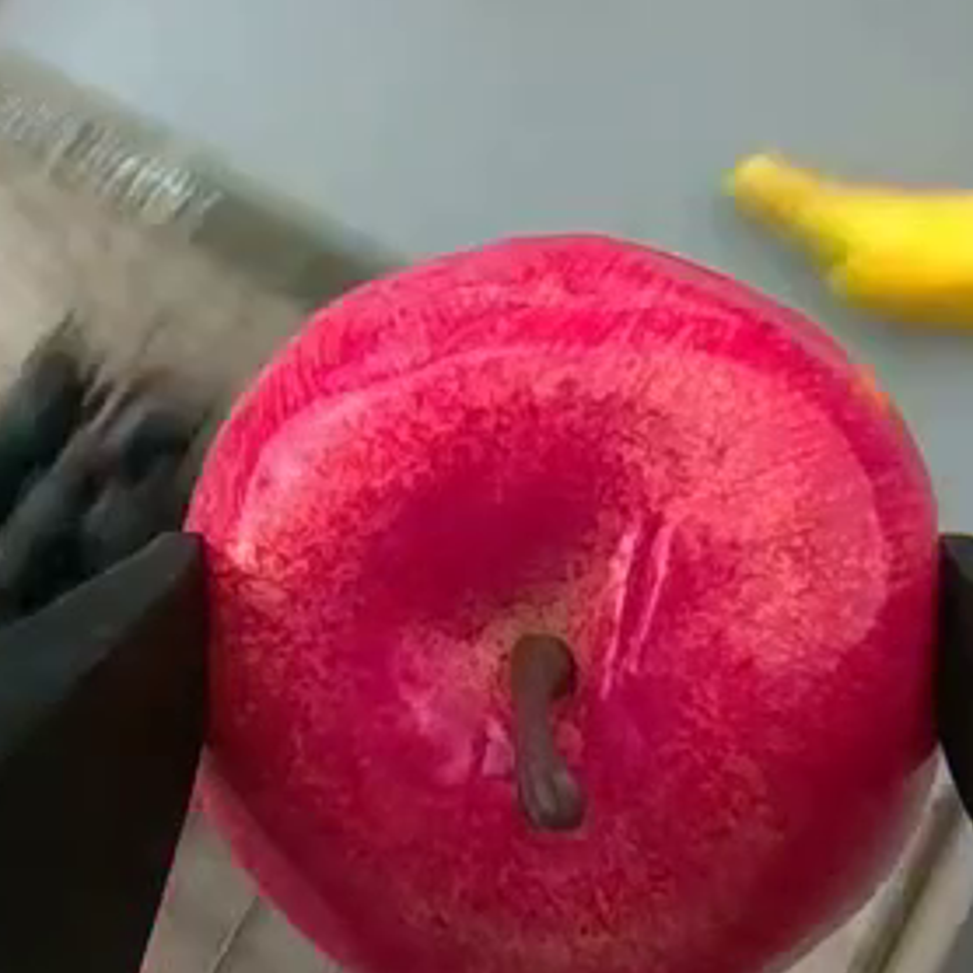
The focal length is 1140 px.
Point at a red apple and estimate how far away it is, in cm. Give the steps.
Pixel: (558, 607)
Edges: (211, 623), (932, 623)
Size in pixels = 932 - 211 = 721 px
True size ~ 6.2 cm
Distance = focal length * true size / size in pixels = 1140 * 6.2 / 721 = 9.8 cm
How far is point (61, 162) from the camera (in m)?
0.37
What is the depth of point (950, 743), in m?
0.10
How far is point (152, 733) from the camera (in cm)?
8.7
